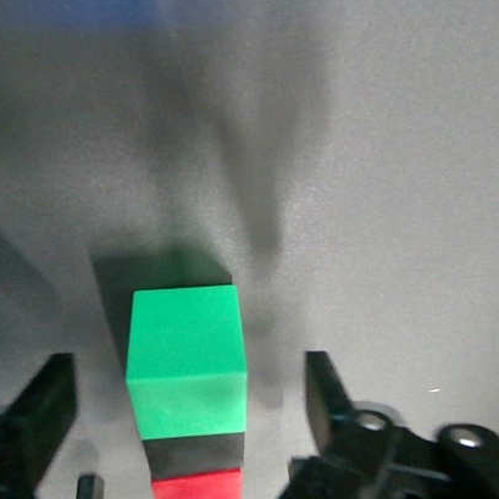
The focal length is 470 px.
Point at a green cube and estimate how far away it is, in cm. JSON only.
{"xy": [186, 377], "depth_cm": 12.6}
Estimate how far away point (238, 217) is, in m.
0.14
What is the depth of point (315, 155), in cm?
13.1
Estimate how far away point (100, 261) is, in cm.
14.4
